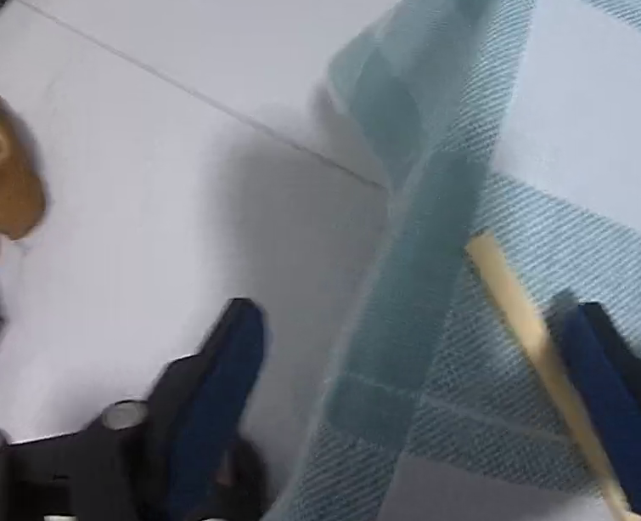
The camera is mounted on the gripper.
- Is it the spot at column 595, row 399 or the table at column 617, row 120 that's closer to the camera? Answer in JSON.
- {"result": "spot at column 595, row 399"}
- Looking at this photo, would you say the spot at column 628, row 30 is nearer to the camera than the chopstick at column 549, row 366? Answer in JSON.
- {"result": false}
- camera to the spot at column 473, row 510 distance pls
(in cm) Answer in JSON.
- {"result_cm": 10.4}
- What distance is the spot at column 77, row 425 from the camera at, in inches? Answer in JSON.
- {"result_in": 20.2}
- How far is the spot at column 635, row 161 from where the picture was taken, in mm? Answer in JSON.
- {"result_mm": 125}
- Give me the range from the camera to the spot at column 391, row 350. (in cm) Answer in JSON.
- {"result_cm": 11.3}
